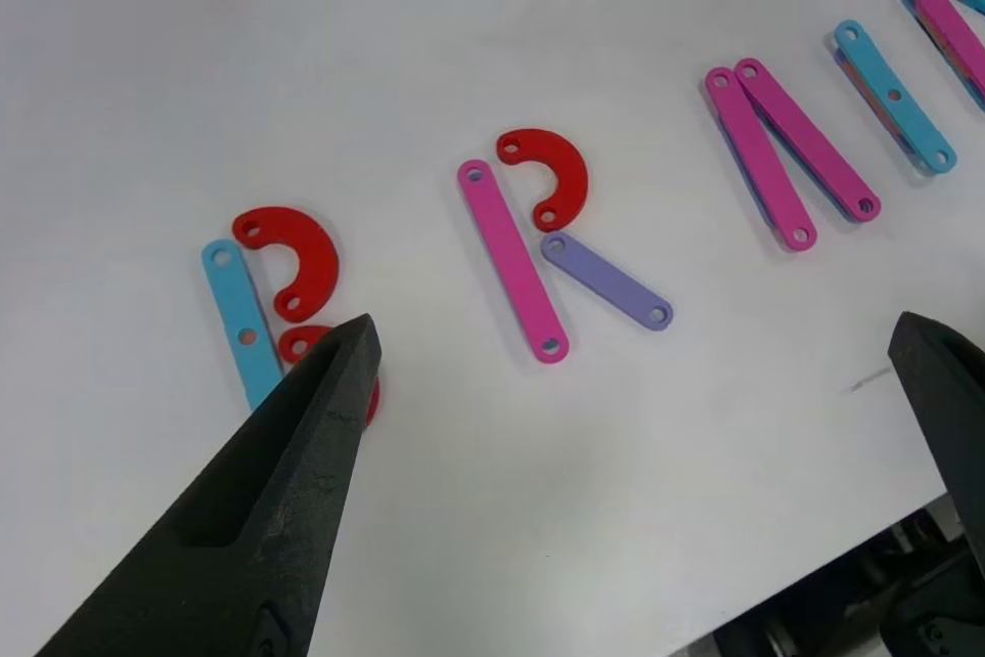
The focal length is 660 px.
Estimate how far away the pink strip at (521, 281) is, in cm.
39.1
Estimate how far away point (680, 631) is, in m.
0.340
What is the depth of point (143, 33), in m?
0.414
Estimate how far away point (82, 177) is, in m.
0.386
